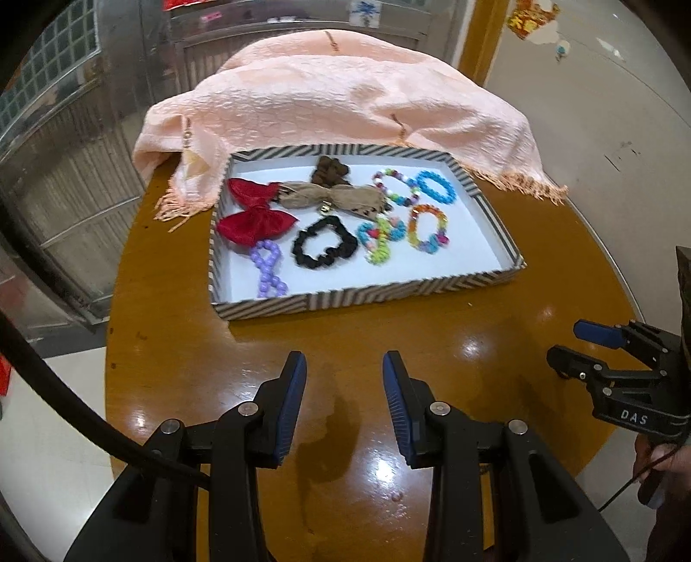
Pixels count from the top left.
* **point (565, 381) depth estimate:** 22.2 centimeters
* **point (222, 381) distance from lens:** 19.9 centimeters
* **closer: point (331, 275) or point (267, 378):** point (267, 378)
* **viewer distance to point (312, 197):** 28.5 centimeters
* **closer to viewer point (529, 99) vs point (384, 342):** point (384, 342)
